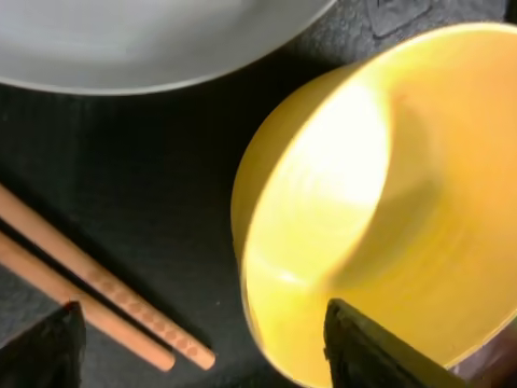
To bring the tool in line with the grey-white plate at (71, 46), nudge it left.
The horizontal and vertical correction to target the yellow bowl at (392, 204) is 8.2cm to the right and 0.1cm up.
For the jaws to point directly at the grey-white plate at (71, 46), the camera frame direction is up.
